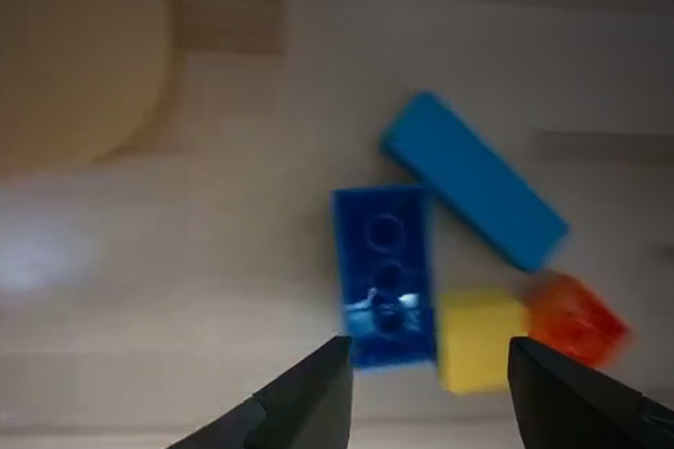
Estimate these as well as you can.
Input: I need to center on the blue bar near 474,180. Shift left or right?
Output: right
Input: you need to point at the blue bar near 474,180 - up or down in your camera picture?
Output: up
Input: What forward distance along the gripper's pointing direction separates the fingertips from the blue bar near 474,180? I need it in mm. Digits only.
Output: 76
